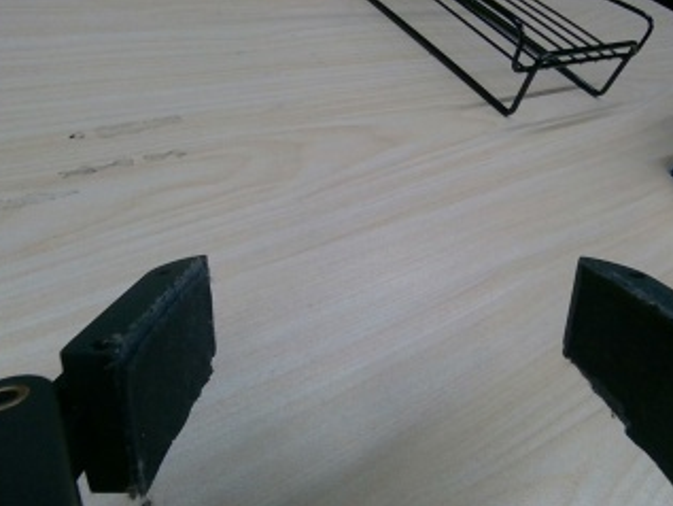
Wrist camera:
For this image, is the camera closer to point 665,311 or not, when compared with point 665,147? True or false? -> true
Is distance camera to point 253,124 smaller than 17 cm? True or false? -> false
Where along the depth axis is point 173,370, counting from the camera? -> 7.9 cm
